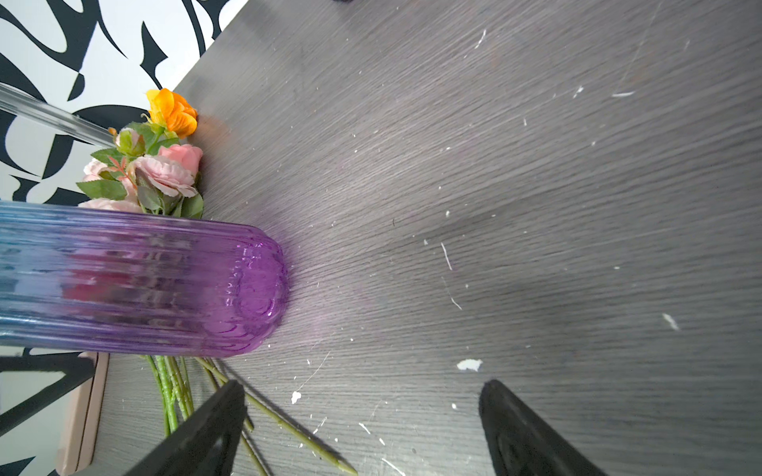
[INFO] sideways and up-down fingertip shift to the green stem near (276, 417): Left 2.7 inches; down 5.0 inches
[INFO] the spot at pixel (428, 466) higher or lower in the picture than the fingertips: Lower
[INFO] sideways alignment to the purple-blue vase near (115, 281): Left 6.0 inches
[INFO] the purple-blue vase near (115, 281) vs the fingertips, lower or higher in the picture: Higher
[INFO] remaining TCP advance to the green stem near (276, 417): 2.7 inches
